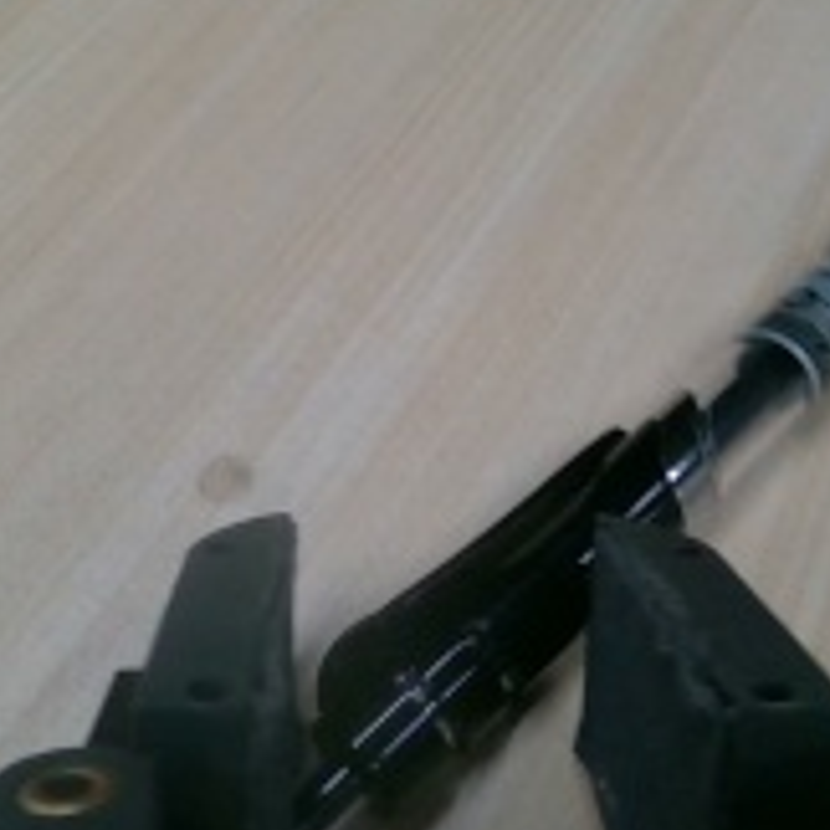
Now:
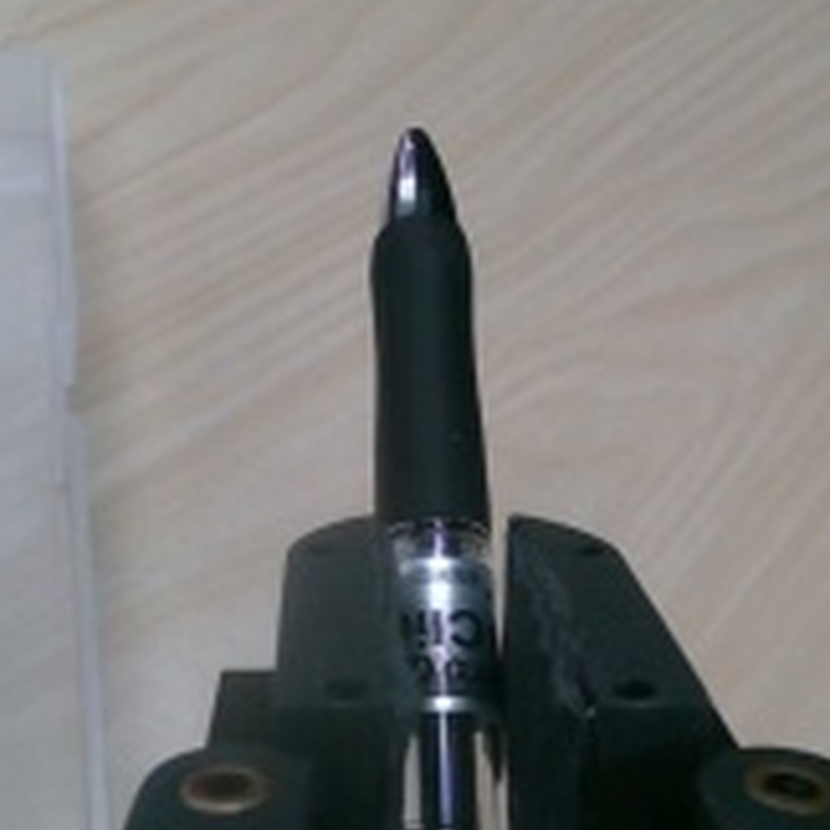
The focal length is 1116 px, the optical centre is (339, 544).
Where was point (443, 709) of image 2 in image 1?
moved
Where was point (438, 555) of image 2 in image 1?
moved
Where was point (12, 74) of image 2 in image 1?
out of view
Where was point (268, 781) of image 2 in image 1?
on the gripper
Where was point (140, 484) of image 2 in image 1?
out of view
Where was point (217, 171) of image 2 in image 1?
out of view
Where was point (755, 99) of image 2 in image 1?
out of view
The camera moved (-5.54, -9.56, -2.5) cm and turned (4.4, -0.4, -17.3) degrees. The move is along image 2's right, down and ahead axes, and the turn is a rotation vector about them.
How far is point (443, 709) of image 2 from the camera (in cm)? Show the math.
In image 1: it moved, so can't triangulate
Estimated depth ≈ 9.2 cm
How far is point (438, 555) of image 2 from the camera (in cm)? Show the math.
In image 1: it moved, so can't triangulate
Estimated depth ≈ 10.0 cm
